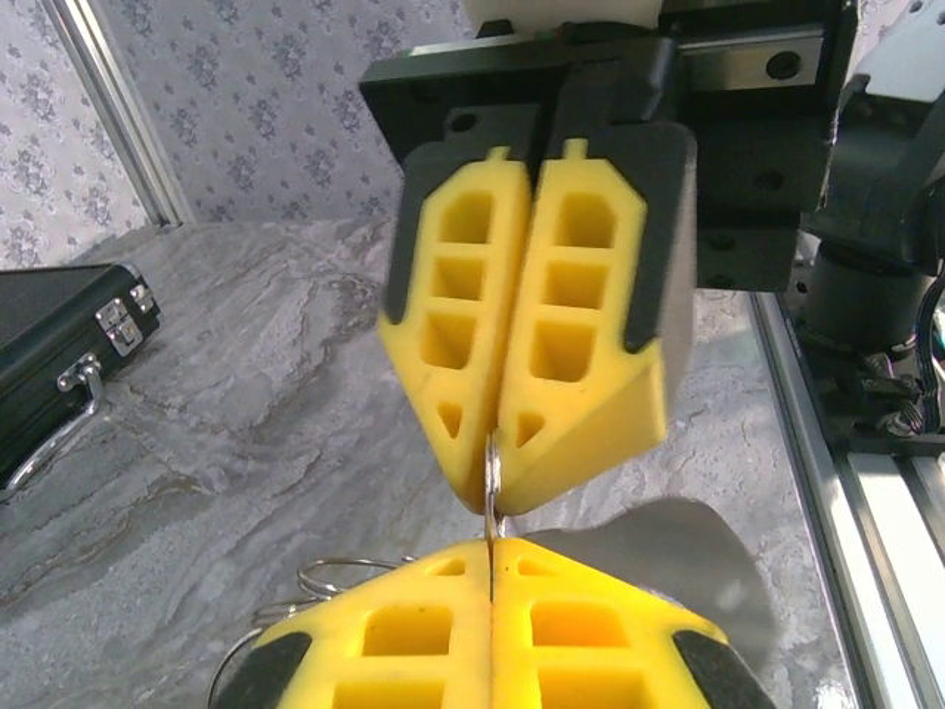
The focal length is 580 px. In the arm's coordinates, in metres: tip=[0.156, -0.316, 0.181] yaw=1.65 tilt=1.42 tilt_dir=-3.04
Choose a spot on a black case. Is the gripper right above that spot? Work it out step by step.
Black case: pixel (67, 313)
Where the gripper would land: below the picture
Error right in the picture ~ -0.316 m
Error up in the picture ~ 0.296 m
Picture right, in the arm's axes = (cos(yaw), sin(yaw)) = (cos(1.65), sin(1.65)) = (-0.079, 0.997)
Picture up, in the arm's axes = (-sin(yaw), cos(yaw)) = (-0.997, -0.079)
Move = error right * picture right + error up * picture up = -0.316 * (-0.079, 0.997) + 0.296 * (-0.997, -0.079) = (-0.270, -0.338) m
Goal = tip + move = (0.156, -0.316) + (-0.270, -0.338) = (-0.114, -0.654) m
Length of the move = sqrt((-0.270)**2 + (-0.338)**2) = 0.433 m
Lined up (within 0.02 m)? 0.433 >= 0.02, so no
